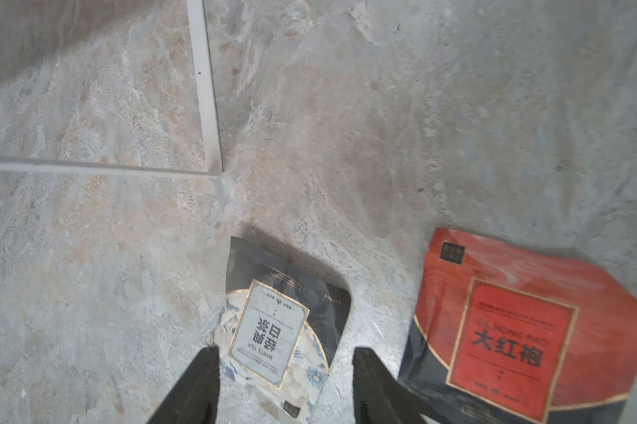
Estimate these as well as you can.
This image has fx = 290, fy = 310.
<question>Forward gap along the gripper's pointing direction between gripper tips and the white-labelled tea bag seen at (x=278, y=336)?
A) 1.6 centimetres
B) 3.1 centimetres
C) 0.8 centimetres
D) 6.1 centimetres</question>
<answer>D</answer>
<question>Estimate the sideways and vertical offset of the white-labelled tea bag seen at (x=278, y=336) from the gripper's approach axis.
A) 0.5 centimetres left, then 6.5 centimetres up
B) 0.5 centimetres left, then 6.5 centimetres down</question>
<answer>B</answer>
